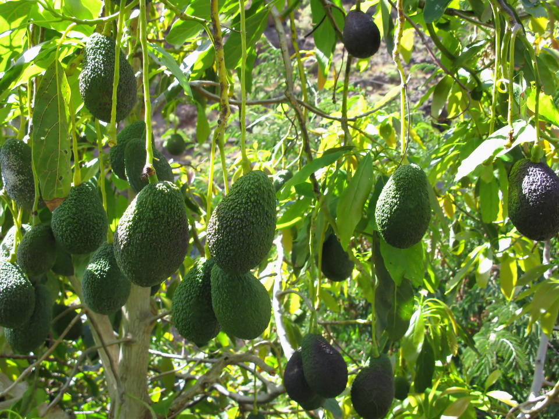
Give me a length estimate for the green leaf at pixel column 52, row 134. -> 0.148 m
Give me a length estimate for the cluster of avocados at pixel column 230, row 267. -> 0.174 m
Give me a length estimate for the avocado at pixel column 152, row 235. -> 0.098 m
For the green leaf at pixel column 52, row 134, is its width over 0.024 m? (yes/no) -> Yes
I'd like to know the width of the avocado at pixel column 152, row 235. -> 0.067 m
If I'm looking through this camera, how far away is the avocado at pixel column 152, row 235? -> 0.696 m
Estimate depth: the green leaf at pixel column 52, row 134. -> 0.833 m
